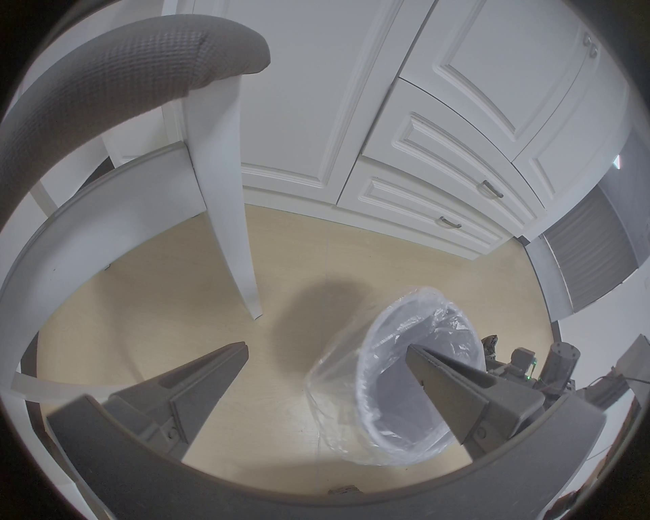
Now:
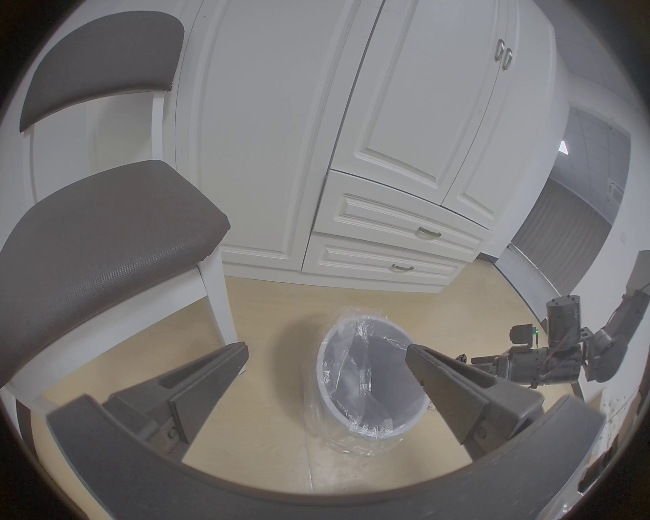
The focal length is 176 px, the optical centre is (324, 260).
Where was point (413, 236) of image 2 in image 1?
[474, 189]
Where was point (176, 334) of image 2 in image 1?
[185, 270]
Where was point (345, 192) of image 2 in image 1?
[413, 111]
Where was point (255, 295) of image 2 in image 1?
[278, 228]
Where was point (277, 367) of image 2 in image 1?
[298, 315]
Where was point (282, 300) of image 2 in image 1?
[309, 236]
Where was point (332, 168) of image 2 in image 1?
[402, 76]
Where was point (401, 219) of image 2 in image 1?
[468, 164]
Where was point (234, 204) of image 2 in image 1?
[262, 109]
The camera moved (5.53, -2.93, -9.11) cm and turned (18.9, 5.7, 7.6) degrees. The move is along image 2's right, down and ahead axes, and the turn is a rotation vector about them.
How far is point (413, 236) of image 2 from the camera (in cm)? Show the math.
In image 1: (474, 189)
Lens distortion: too large to triangulate
Estimated depth ≈ 56.8 cm
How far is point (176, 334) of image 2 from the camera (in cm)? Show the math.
In image 1: (185, 270)
Lens distortion: too large to triangulate
Estimated depth ≈ 39.6 cm
